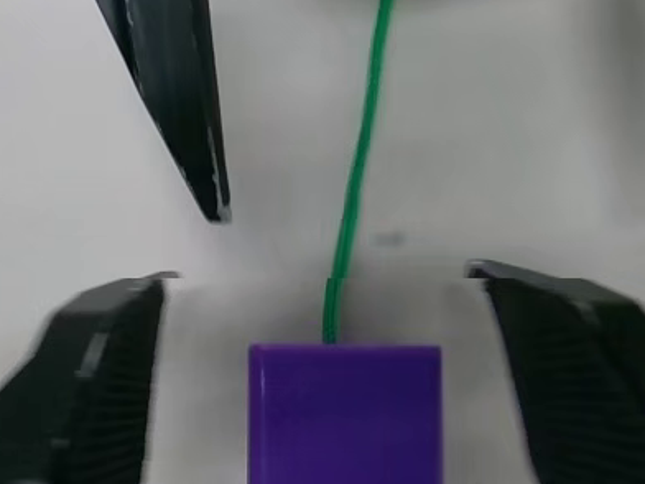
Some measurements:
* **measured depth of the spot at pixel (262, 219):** 12.7 cm
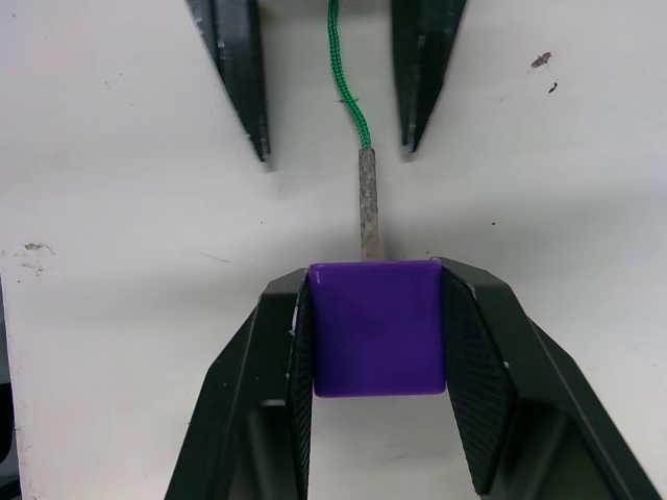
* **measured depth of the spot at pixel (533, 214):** 11.9 cm
